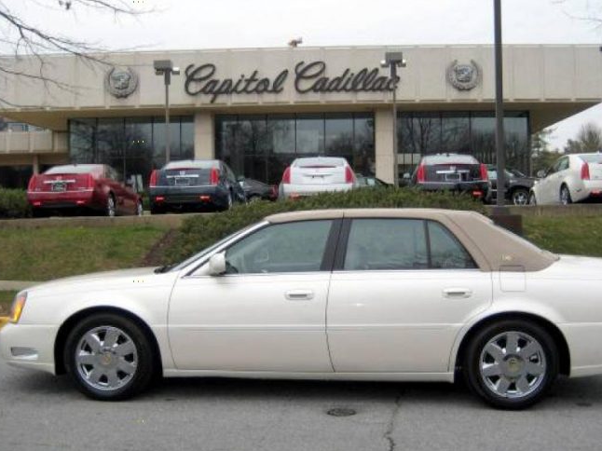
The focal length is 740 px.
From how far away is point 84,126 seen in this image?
35.9 m

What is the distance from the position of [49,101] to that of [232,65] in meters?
8.30

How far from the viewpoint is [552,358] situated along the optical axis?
5.44m

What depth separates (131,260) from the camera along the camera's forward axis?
45.1 ft

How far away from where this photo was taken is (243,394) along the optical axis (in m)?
6.13

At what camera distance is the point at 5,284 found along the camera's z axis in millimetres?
12508

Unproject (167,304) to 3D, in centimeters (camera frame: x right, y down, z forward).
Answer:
(-103, 61, 574)

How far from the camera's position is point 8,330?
601 cm

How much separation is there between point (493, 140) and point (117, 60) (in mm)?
17479

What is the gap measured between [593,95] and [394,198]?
2259 centimetres

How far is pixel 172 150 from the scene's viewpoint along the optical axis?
34765 millimetres

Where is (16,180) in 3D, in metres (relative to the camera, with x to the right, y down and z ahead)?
(-18.46, -2.93, 48.70)

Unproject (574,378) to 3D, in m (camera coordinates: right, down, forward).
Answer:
(2.51, 1.41, 6.74)

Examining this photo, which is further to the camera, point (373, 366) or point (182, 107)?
point (182, 107)

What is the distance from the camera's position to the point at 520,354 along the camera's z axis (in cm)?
547

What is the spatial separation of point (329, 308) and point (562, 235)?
32.4ft

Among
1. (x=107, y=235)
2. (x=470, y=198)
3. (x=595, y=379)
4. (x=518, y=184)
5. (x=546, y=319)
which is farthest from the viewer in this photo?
(x=518, y=184)

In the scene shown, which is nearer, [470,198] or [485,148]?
[470,198]

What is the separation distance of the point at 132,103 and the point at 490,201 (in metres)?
17.7

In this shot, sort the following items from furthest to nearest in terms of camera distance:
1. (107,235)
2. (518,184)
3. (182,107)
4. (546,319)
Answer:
(182,107)
(518,184)
(107,235)
(546,319)

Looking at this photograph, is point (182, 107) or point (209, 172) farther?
point (182, 107)

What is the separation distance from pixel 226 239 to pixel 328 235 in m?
0.82

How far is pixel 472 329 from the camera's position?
5.52 metres
